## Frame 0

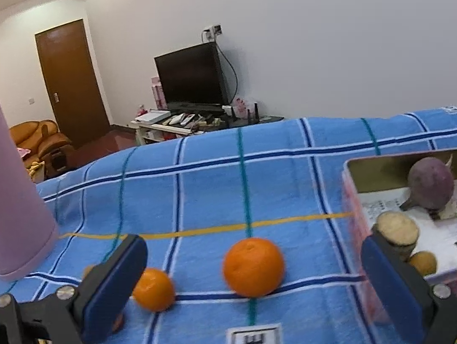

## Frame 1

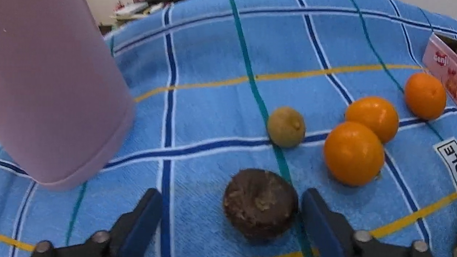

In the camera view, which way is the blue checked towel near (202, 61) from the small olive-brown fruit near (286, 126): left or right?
left
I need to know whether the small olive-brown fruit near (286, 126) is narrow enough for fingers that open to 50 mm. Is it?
yes
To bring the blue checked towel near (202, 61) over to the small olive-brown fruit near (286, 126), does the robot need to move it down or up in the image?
down
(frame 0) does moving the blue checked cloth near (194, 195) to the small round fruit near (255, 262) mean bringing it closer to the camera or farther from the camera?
closer
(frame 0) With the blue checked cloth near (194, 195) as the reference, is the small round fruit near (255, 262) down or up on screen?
down
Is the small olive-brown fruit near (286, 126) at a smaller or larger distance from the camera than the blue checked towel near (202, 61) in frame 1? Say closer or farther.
closer
